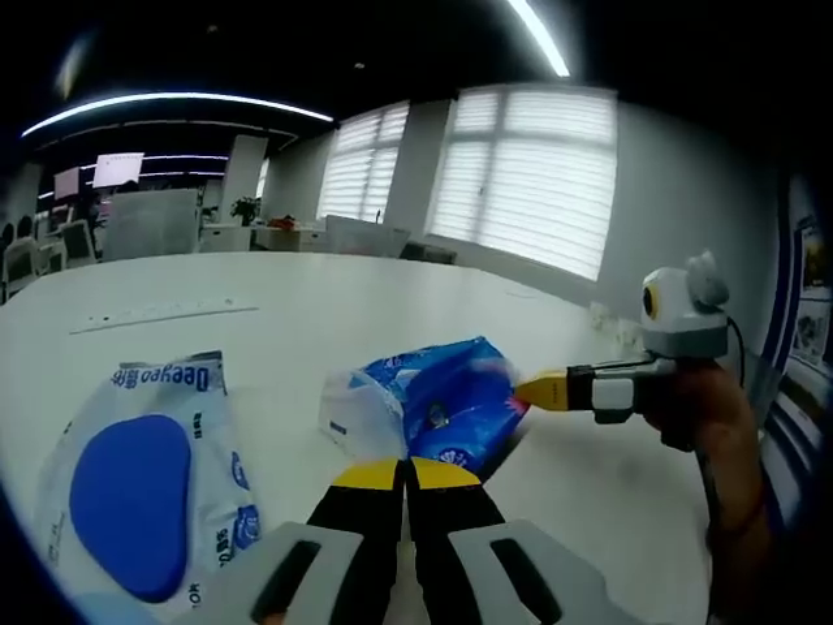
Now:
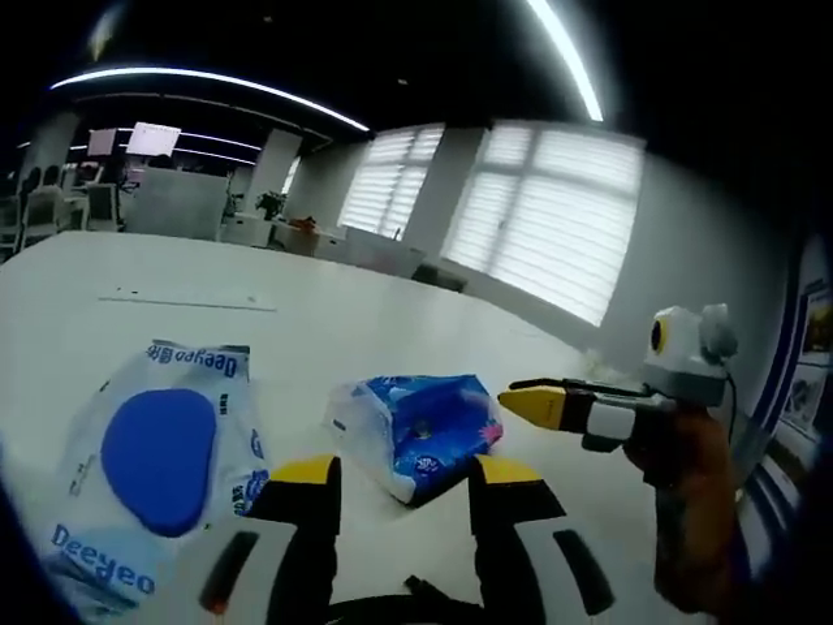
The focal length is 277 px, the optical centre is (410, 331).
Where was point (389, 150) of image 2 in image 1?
[357, 136]
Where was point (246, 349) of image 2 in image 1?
[218, 354]
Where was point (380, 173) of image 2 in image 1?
[352, 160]
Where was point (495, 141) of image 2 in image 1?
[462, 110]
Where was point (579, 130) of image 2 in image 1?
[547, 88]
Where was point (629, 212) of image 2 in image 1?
[610, 163]
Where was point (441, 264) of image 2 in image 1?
[427, 240]
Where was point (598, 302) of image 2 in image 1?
[590, 256]
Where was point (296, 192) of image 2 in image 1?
[269, 193]
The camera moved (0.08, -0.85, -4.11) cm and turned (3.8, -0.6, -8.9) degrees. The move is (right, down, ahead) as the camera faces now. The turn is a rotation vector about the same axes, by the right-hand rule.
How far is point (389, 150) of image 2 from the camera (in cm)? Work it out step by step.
In image 1: (357, 136)
Lens distortion: too large to triangulate
Depth ≈ 360.6 cm
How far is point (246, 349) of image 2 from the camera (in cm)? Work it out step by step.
In image 1: (218, 354)
Lens distortion: too large to triangulate
Depth ≈ 20.4 cm
